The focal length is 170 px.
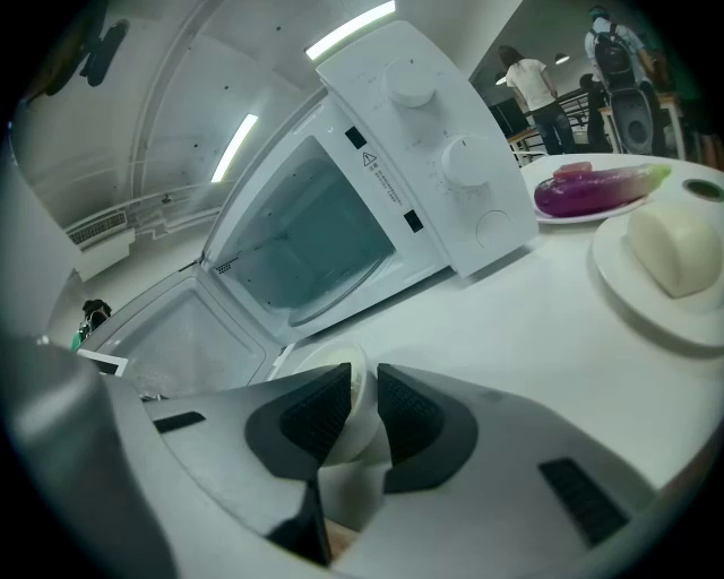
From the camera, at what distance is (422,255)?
7.18 inches

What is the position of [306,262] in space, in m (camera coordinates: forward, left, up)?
(0.490, 0.175, 0.061)

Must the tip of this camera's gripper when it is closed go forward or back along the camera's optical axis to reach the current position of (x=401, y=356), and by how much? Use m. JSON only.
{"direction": "forward", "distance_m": 0.050}

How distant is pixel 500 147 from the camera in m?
0.089

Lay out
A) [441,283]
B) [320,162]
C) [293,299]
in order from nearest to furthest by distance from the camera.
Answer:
[441,283]
[320,162]
[293,299]

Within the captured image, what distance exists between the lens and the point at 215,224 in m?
0.201

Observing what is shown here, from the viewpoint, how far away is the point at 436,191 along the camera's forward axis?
0.123 meters

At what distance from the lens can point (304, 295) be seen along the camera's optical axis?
16.25 inches

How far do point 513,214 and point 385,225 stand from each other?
0.404ft

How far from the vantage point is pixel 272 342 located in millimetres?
293

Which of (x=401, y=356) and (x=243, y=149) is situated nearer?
(x=401, y=356)

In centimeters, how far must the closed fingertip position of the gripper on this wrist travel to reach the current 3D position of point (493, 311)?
12.3

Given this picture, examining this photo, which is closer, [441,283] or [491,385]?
[491,385]

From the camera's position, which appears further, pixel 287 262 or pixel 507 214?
pixel 287 262

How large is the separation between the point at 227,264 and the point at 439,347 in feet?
1.208

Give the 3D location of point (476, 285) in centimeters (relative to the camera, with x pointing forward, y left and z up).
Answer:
(15.8, -11.5, -0.2)

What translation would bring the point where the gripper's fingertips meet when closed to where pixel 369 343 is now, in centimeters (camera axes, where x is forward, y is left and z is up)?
(9.4, -1.2, -2.0)

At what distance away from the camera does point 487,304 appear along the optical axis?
135 millimetres

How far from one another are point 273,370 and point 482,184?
0.392 metres

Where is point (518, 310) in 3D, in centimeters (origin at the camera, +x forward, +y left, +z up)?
(11.0, -12.4, -2.2)

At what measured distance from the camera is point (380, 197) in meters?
0.161

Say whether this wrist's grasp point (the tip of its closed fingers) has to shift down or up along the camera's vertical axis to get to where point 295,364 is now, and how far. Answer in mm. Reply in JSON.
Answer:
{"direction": "down", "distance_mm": 87}

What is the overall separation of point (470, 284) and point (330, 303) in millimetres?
167

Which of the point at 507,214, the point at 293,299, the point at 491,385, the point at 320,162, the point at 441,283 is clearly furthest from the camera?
the point at 293,299

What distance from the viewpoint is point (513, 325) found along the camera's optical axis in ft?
0.346

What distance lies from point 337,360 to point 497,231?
0.184m

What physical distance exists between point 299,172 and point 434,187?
0.226 m
